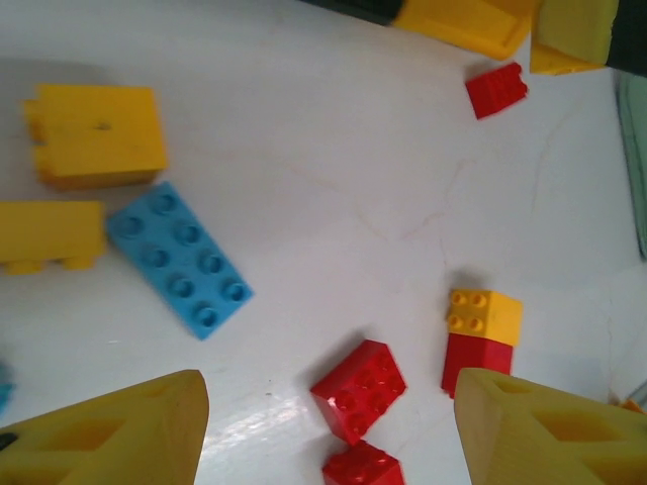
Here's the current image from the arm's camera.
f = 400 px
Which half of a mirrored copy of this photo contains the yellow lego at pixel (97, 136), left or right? right
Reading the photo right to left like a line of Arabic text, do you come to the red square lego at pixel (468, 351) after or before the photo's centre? before
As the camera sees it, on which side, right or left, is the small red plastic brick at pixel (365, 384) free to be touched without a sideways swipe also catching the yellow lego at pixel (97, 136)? right
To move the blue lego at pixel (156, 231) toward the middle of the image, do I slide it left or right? right
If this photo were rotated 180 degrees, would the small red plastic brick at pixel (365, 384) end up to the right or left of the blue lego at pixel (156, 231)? left
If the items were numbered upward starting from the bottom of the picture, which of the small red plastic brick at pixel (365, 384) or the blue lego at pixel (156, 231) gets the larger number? the blue lego
